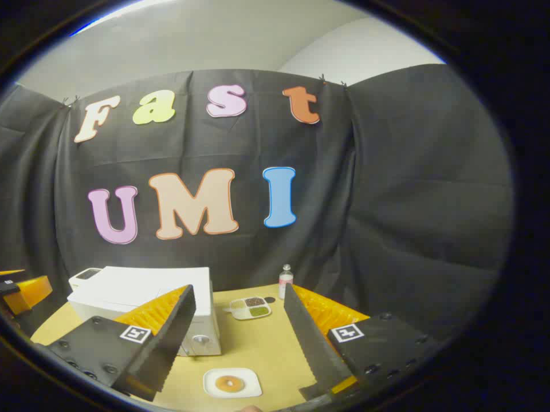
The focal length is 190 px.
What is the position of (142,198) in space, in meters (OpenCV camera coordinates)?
(-0.543, -0.041, 0.611)

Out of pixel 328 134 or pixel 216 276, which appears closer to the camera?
pixel 216 276

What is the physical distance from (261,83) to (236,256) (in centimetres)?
98.9

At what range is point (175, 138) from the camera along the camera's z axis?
2.102ft

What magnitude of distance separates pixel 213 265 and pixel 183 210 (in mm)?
311

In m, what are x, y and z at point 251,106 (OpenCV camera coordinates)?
(-0.085, -0.537, 0.740)

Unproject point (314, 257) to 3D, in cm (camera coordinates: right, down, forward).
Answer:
(22.3, 30.7, 93.5)

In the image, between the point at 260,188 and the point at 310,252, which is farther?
the point at 310,252

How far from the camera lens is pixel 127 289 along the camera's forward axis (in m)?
0.337

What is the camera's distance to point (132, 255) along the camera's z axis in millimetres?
610

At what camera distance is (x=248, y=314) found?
59.8cm

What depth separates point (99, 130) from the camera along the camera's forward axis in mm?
478

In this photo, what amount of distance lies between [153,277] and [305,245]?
695 millimetres

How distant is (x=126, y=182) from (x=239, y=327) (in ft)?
2.659

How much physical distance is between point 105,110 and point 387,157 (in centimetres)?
140.3

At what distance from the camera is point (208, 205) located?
2.336 feet

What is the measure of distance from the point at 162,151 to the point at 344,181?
2.941ft

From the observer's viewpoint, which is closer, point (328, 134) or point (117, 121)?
point (117, 121)

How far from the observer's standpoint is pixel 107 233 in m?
0.552

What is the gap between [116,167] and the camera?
55.0 centimetres

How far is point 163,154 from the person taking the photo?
62.9 centimetres
